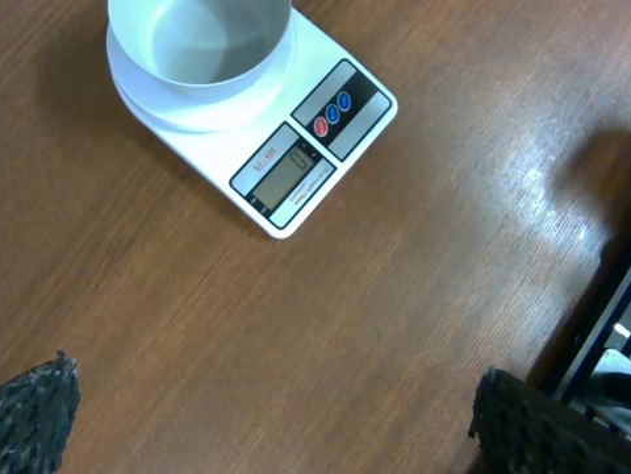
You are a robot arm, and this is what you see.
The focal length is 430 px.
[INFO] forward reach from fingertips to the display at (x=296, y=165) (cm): 25
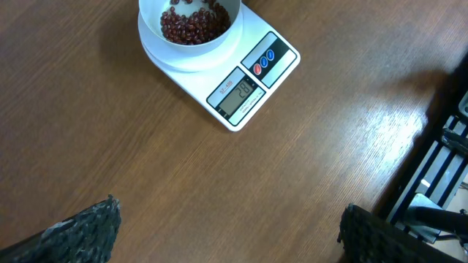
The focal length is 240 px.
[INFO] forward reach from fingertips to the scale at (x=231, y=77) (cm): 26
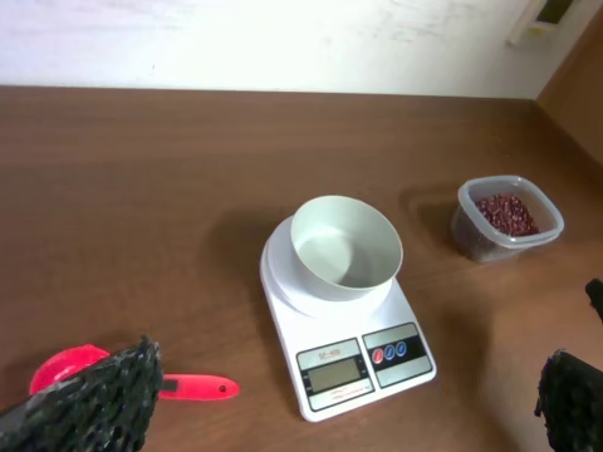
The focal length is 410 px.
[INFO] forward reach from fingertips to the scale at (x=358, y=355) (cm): 24
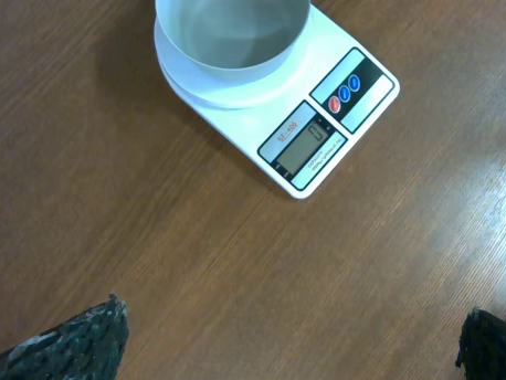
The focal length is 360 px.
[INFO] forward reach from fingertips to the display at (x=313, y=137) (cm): 25
